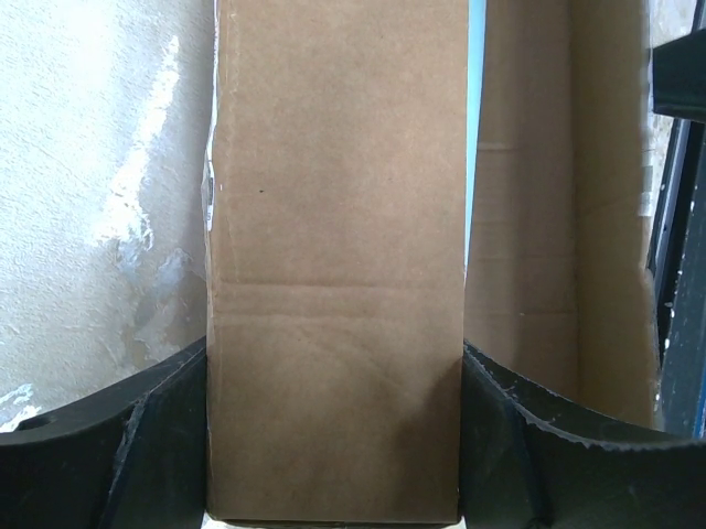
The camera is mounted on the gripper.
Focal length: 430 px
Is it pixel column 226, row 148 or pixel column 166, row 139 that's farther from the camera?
Pixel column 166, row 139.
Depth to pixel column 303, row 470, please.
4.4 in.
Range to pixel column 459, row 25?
4.6 in.
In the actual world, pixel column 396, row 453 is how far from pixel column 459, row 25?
4.6 in.
